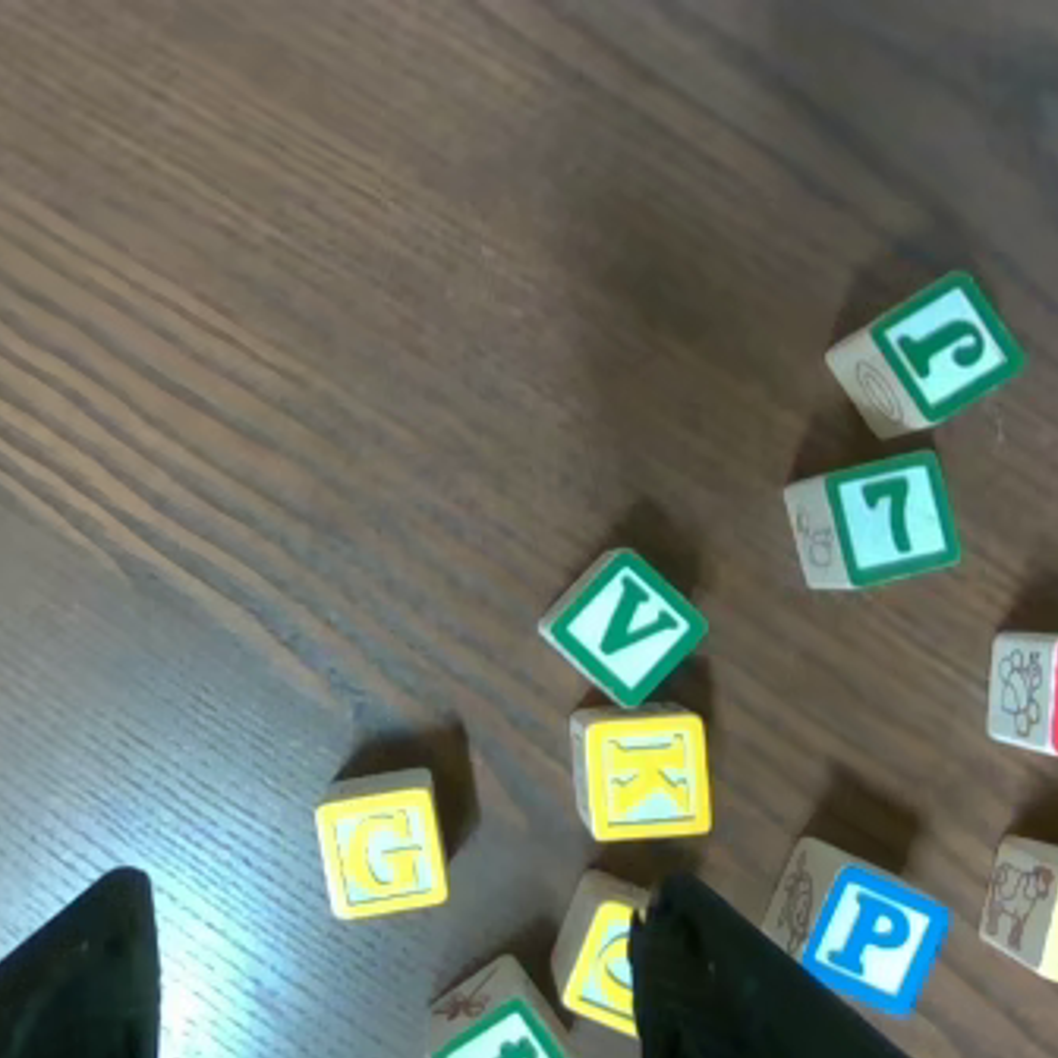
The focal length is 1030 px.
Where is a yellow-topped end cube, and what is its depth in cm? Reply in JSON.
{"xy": [376, 813], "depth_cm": 26.1}
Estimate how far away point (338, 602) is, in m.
0.29
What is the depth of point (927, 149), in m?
0.29
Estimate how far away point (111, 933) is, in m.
0.08
